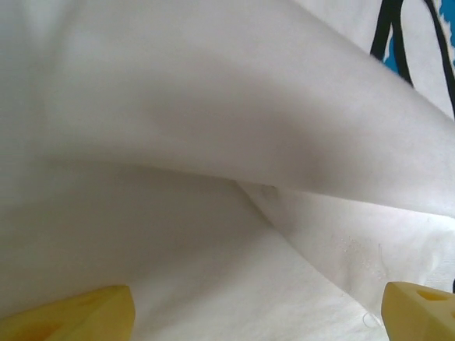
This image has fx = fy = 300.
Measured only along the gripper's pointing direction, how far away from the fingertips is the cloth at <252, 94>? That'd be 0.05 metres.
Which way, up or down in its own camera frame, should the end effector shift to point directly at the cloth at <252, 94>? I'd say up.
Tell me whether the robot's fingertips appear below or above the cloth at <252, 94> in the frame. In the frame, the robot's fingertips are below the cloth at <252, 94>.
